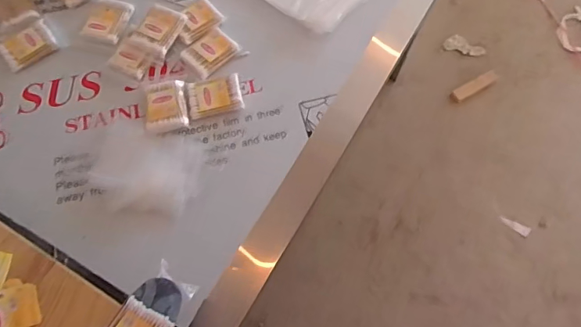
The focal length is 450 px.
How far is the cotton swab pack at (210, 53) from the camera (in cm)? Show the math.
Opposite edges: (189, 67), (231, 38)
Physical size ≈ 7.5 cm
Apparent size = √((231 - 189)² + (67 - 38)²) = 51 px
Distance from the camera = focal length · physical size / apparent size = 450 · 7.5 / 51 = 66.2 cm
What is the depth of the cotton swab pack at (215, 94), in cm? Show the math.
Opposite edges: (187, 103), (241, 91)
Physical size ≈ 7.9 cm
Apparent size = √((241 - 187)² + (103 - 91)²) = 55 px
Distance from the camera = focal length · physical size / apparent size = 450 · 7.9 / 55 = 64.6 cm
